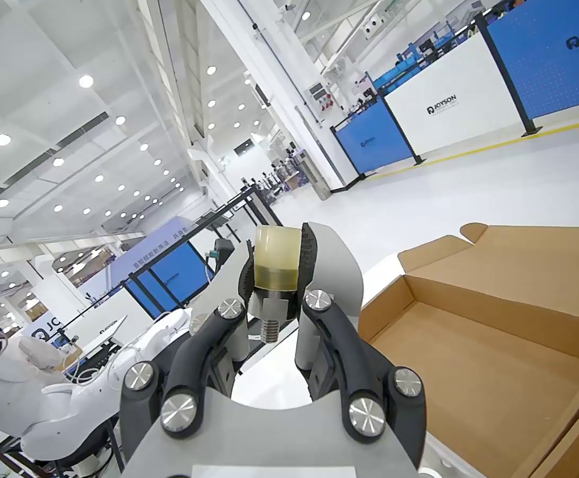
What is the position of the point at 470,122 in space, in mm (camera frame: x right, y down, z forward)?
(2150, -1380, 2976)

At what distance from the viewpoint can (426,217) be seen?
2344 millimetres

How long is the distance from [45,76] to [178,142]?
2.861 metres

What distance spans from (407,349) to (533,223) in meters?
1.674

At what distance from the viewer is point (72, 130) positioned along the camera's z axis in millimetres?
3746

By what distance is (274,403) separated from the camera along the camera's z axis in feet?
1.693

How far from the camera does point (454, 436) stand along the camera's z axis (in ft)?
0.978

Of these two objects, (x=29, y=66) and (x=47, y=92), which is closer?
(x=29, y=66)

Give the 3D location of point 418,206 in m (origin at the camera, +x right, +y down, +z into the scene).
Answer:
(1.300, -0.320, 2.617)

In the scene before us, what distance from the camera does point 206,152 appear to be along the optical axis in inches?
211.16

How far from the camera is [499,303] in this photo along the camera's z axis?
36.0 cm

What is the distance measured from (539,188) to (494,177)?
515 mm

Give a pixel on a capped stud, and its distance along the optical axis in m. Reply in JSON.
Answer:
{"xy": [275, 265], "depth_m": 0.114}

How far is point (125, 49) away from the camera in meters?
3.270

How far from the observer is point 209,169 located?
5344mm

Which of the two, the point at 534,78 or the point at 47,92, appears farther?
the point at 47,92

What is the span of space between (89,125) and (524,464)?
215.03 inches

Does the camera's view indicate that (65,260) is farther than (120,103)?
Yes
